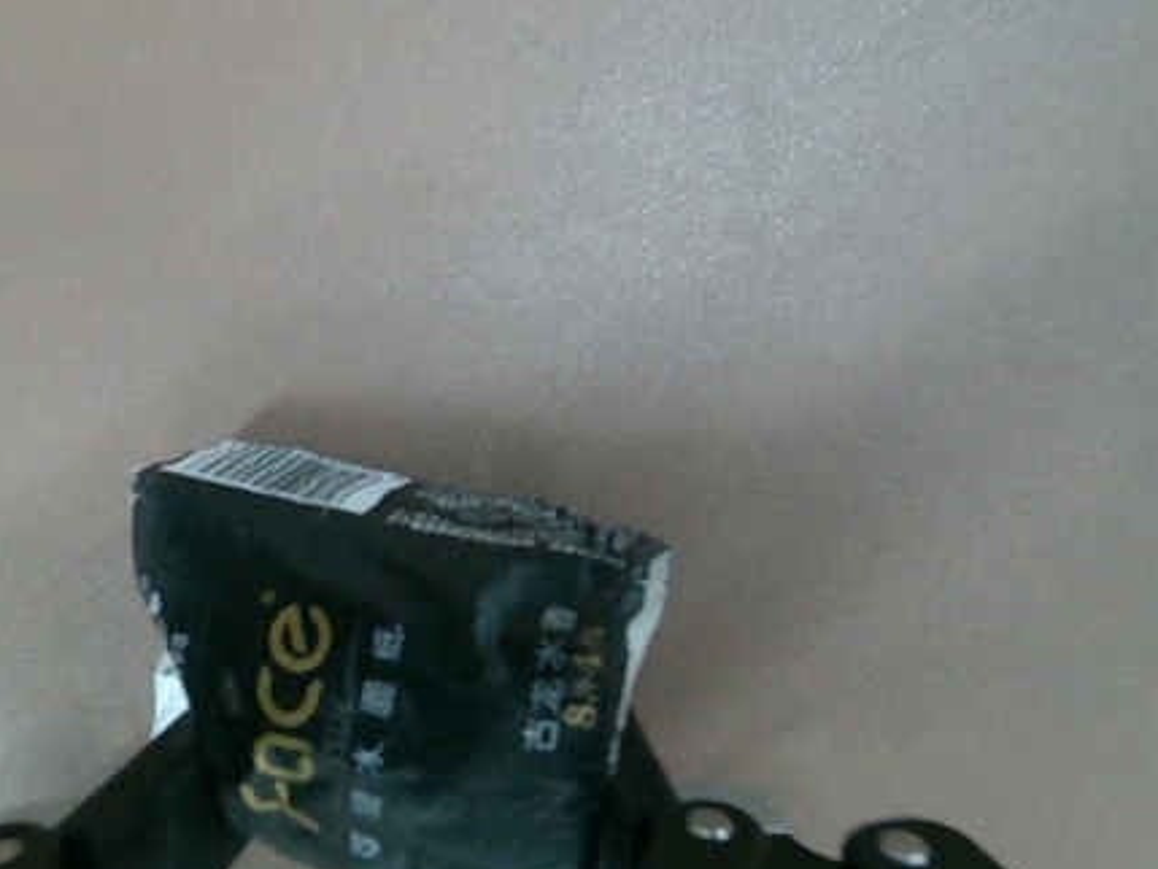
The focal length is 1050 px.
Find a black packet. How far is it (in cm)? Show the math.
Location: (406, 654)
Edge pixels: (168, 649), (622, 746)
Size in the image = √((622 − 168)² + (746 − 649)²) = 464 px
True size ≈ 5.4 cm
Distance from the camera = focal length × true size / size in the image = 1050 × 5.4 / 464 = 12.2 cm
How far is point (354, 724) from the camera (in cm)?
11.7
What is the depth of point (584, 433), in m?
0.15
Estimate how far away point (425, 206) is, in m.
0.15
